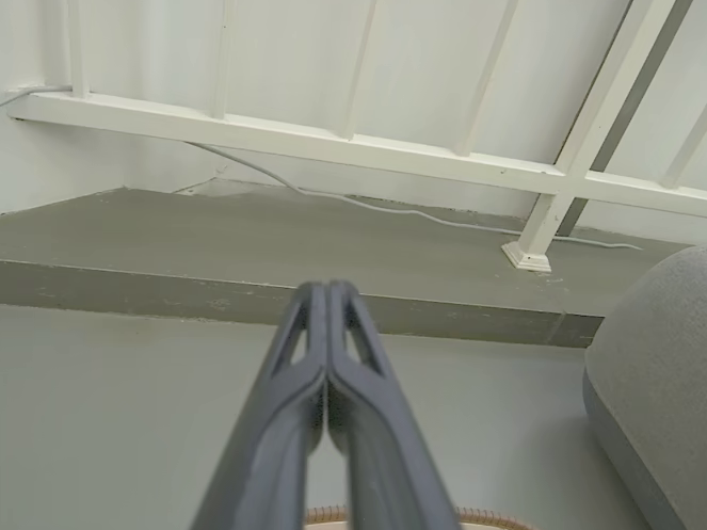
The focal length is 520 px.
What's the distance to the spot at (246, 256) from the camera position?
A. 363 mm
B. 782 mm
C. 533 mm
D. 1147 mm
B
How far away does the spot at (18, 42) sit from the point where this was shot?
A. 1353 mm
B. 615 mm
B
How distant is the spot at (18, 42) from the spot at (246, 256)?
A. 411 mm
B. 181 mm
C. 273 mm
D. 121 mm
A
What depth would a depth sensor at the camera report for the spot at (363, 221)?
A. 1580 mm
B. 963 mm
B
